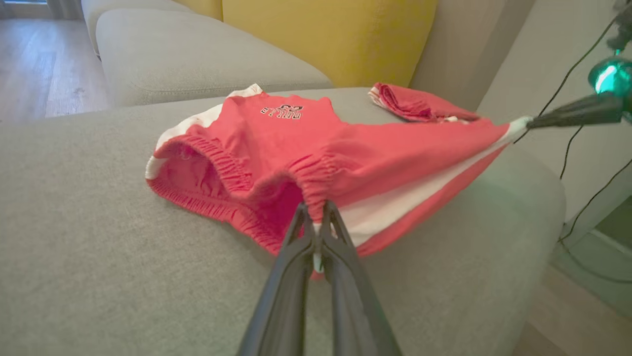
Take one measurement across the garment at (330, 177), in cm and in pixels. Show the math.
Actual span ≈ 21.2 cm
Edges: (153, 154), (453, 194)
Span in pixels = √((453 - 153)² + (194 - 154)²) = 303 px
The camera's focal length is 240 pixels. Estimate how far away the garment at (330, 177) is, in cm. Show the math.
Depth = focal length × actual span / span in pixels = 240 × 21.2 / 303 = 16.8 cm
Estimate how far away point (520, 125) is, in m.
0.25
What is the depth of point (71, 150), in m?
0.22
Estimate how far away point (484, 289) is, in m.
0.21
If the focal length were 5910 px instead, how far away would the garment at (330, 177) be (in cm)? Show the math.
Depth = focal length × actual span / span in pixels = 5910 × 21.2 / 303 = 413.5 cm
